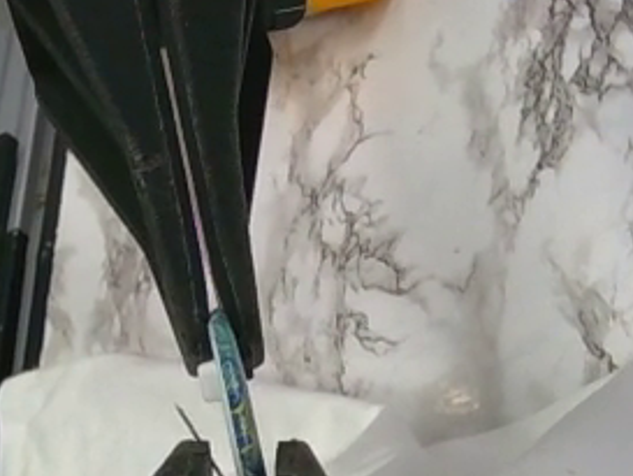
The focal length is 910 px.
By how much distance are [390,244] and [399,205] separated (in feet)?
0.068

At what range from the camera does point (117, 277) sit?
1.643 feet

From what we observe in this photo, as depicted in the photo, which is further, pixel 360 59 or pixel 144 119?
pixel 360 59

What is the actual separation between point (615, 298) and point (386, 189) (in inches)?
4.99

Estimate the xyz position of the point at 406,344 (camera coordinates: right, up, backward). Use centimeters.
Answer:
(3.7, -4.4, -37.3)

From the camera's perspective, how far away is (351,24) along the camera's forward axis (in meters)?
0.503

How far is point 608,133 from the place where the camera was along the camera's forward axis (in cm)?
37.6

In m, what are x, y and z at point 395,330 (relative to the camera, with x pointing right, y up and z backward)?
(0.033, -0.039, -0.381)

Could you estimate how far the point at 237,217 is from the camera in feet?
0.491

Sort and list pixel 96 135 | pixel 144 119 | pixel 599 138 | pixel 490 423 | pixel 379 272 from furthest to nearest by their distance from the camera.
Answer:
pixel 379 272 → pixel 599 138 → pixel 490 423 → pixel 96 135 → pixel 144 119

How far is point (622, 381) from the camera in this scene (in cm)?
31.1

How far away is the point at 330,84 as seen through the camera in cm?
48.6

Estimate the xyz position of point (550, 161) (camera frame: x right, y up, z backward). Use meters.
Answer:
(0.096, 0.031, -0.384)

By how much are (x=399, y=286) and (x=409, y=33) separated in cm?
14.7

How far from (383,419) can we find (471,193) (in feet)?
0.352

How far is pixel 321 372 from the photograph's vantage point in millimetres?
390

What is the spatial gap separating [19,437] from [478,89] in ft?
0.962

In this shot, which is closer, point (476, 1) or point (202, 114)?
point (202, 114)

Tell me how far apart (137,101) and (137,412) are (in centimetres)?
31.5

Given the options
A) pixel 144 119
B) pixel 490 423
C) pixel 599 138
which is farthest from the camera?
pixel 599 138

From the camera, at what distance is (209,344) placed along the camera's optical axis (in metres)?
0.152

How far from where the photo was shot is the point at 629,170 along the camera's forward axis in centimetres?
36.2

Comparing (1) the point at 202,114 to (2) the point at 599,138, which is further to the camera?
(2) the point at 599,138
